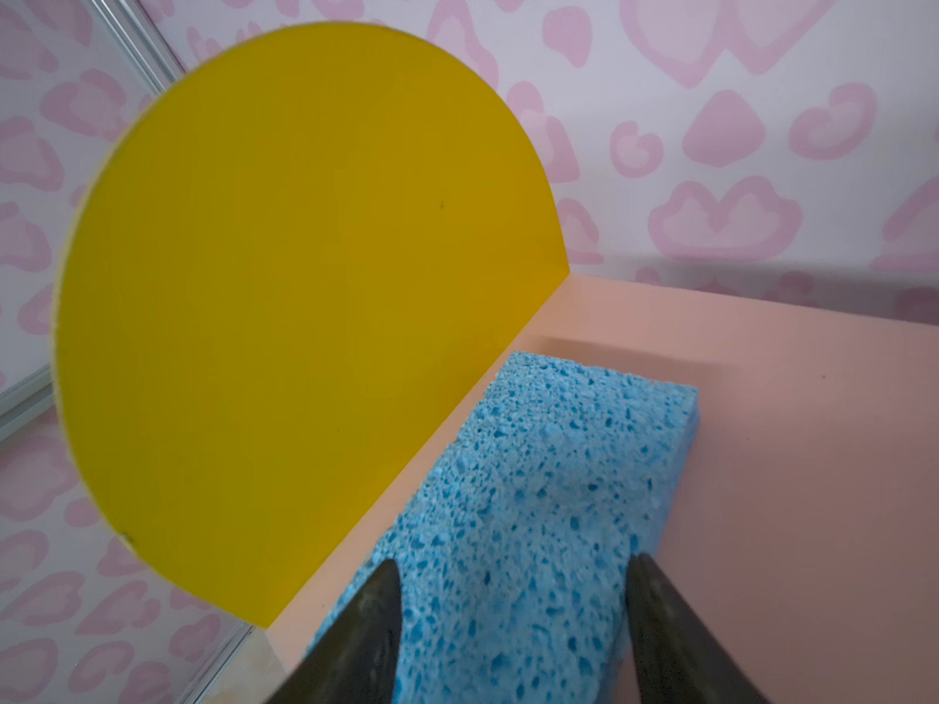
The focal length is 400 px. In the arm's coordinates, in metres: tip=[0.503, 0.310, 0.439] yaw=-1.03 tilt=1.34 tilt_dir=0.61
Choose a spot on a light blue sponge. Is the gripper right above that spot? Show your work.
Light blue sponge: pixel (538, 487)
Going straight down, the gripper lands at: (514, 586)
Offset right in the image: about 0.008 m
Offset up in the image: about 0.025 m
Image right, in the arm's axes = (cos(yaw), sin(yaw)) = (cos(-1.03), sin(-1.03)) = (0.515, -0.857)
Image up, in the arm's axes = (-sin(yaw), cos(yaw)) = (0.857, 0.515)
Move = offset right * image right + offset up * image up = 0.008 * (0.515, -0.857) + 0.025 * (0.857, 0.515) = (0.026, 0.006) m
Target = tip + move = (0.503, 0.310) + (0.026, 0.006) = (0.529, 0.316) m
Length of the move = sqrt(0.026^2 + 0.006^2) = 0.027 m
Lined up (within 0.02 m)? 0.027 >= 0.02, so no
